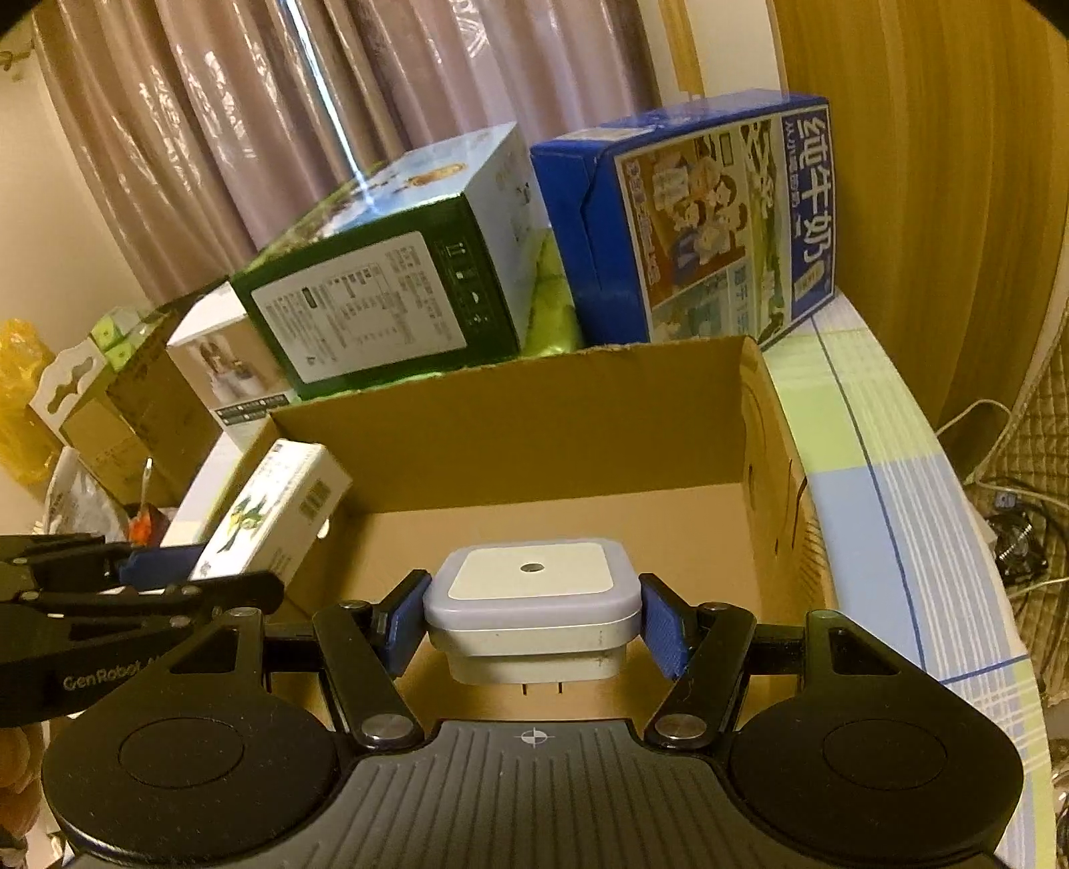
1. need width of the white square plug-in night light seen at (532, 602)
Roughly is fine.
My estimate is 5 cm.
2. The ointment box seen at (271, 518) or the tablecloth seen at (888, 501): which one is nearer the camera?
The nearer one is the ointment box.
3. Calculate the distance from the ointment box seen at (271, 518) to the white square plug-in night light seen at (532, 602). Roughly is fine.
The distance is about 13 cm.
